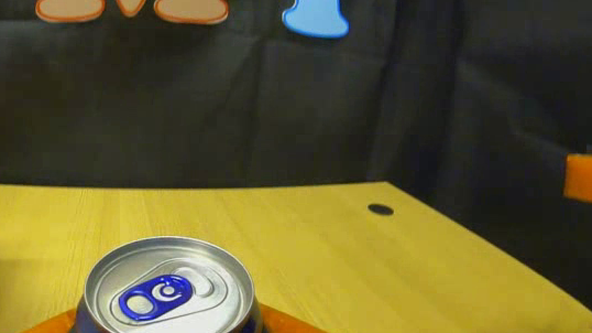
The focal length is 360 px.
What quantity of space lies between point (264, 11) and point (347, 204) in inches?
16.83

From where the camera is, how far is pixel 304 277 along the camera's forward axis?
1.373ft

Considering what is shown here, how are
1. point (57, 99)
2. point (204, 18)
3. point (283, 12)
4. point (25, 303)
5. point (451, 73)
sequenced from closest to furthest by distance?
point (25, 303) < point (57, 99) < point (204, 18) < point (283, 12) < point (451, 73)

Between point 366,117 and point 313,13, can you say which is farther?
point 366,117

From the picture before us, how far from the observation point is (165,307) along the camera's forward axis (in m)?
0.093

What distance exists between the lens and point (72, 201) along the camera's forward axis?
467 mm

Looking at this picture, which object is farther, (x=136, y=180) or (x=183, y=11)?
(x=136, y=180)

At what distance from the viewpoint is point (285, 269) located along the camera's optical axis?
1.404ft

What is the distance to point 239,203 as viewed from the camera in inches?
23.44

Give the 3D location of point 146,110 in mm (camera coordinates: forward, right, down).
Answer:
(533, -245, -106)

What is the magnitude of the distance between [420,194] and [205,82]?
1.824 ft

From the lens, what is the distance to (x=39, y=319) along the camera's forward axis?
9.09 inches

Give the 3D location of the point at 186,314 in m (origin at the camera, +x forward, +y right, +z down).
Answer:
(0.094, -0.030, 0.052)

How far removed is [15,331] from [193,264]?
0.258m

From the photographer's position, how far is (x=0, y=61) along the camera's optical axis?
0.373 metres

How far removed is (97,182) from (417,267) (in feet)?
1.828

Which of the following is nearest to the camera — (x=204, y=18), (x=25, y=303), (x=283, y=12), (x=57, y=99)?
(x=25, y=303)

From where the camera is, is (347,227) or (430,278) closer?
(430,278)

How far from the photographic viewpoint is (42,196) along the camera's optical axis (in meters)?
0.453

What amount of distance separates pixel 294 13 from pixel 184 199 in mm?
425

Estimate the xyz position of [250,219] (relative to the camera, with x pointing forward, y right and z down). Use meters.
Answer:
(0.547, -0.070, 0.096)

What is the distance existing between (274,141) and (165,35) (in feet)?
0.979

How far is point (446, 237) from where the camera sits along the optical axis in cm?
59.2
